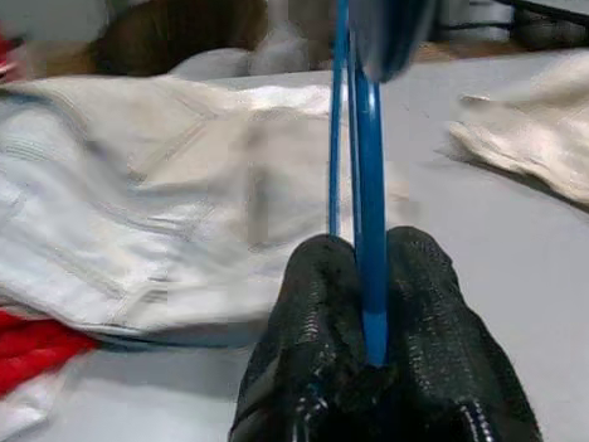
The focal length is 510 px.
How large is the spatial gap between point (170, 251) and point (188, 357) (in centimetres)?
7.8

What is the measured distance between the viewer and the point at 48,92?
14.10 inches

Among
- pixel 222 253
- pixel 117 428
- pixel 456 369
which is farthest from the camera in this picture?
pixel 222 253

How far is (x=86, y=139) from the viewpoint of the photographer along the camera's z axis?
0.350 meters

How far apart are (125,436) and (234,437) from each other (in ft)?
0.667

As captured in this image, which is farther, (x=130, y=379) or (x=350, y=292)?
(x=130, y=379)

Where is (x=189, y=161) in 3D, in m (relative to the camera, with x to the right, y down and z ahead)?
(-0.075, -0.043, 0.375)

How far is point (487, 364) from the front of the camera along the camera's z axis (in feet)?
0.201

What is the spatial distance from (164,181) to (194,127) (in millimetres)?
83

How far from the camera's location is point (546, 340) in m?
0.267

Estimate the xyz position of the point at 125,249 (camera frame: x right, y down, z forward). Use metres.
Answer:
(-0.105, 0.018, 0.327)

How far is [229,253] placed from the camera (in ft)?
1.081

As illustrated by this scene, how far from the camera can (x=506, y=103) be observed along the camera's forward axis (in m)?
0.465

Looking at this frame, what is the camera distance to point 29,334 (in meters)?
0.282

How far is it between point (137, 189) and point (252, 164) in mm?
83

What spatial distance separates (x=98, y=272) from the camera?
307 mm

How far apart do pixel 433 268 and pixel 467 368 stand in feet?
0.064

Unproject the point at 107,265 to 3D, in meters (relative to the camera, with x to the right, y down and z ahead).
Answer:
(-0.111, 0.026, 0.314)

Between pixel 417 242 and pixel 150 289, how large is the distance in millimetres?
244

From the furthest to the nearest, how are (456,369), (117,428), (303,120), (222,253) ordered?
(303,120) > (222,253) > (117,428) > (456,369)

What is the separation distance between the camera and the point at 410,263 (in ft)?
0.253

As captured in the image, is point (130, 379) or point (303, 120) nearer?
point (130, 379)

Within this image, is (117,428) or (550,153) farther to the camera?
(550,153)
